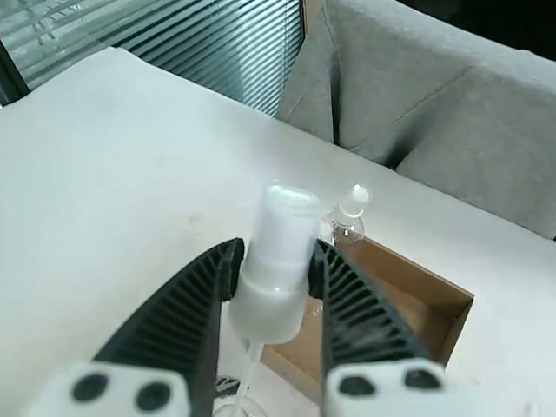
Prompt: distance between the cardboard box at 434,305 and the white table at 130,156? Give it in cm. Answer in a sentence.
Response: The vector from the cardboard box at 434,305 to the white table at 130,156 has a length of 48.2 cm.

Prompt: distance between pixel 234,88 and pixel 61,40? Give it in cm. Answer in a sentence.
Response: The vector from pixel 234,88 to pixel 61,40 has a length of 64.2 cm.

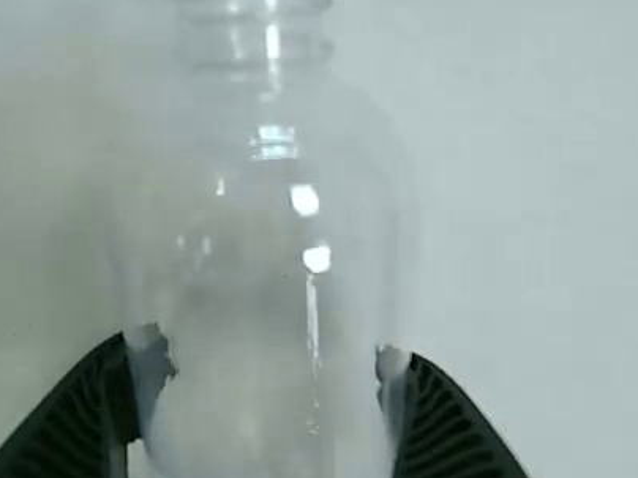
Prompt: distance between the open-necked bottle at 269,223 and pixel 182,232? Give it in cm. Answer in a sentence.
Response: The vector from the open-necked bottle at 269,223 to pixel 182,232 has a length of 1.6 cm.

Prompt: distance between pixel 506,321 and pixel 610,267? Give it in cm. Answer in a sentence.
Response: The vector from pixel 506,321 to pixel 610,267 has a length of 2.4 cm.

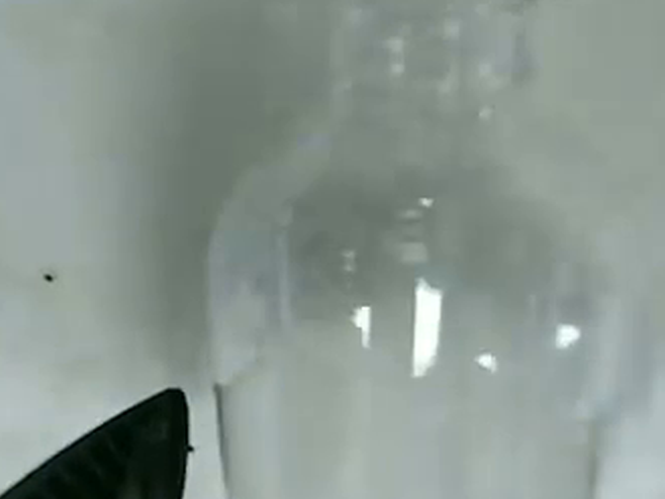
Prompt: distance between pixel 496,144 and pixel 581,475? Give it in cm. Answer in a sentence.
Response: The vector from pixel 496,144 to pixel 581,475 has a length of 5.7 cm.

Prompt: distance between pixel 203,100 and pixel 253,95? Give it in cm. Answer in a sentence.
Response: The vector from pixel 203,100 to pixel 253,95 has a length of 0.7 cm.

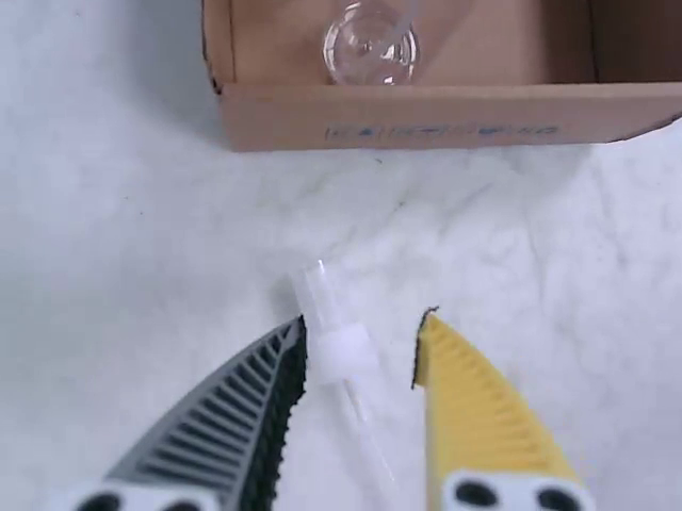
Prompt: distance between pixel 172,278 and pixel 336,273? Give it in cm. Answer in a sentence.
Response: The vector from pixel 172,278 to pixel 336,273 has a length of 6.3 cm.

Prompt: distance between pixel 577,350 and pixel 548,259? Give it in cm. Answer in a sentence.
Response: The vector from pixel 577,350 to pixel 548,259 has a length of 4.0 cm.

